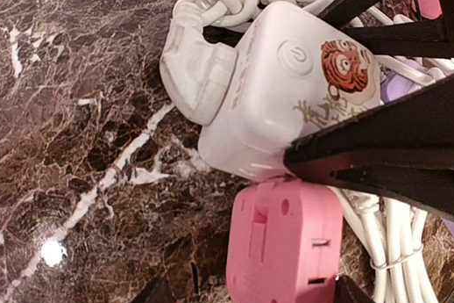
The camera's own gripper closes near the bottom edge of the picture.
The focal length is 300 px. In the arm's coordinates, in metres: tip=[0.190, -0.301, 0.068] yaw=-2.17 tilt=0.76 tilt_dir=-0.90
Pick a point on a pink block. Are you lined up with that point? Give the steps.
Pink block: at (287, 224)
Spot straight below the gripper: (243, 285)
Gap right in the image ≈ 0.009 m
Gap up in the image ≈ 0.024 m
Image right, in the arm's axes = (cos(yaw), sin(yaw)) = (cos(-2.17), sin(-2.17)) = (-0.564, -0.826)
Image up, in the arm's axes = (-sin(yaw), cos(yaw)) = (0.826, -0.564)
Move = gap right * image right + gap up * image up = 0.009 * (-0.564, -0.826) + 0.024 * (0.826, -0.564) = (0.015, -0.021) m
Goal = tip + move = (0.190, -0.301) + (0.015, -0.021) = (0.205, -0.322) m
Distance to move = sqrt(0.015^2 + (-0.021)^2) = 0.026 m
Lined up (within 0.02 m)? 0.026 >= 0.02, so no
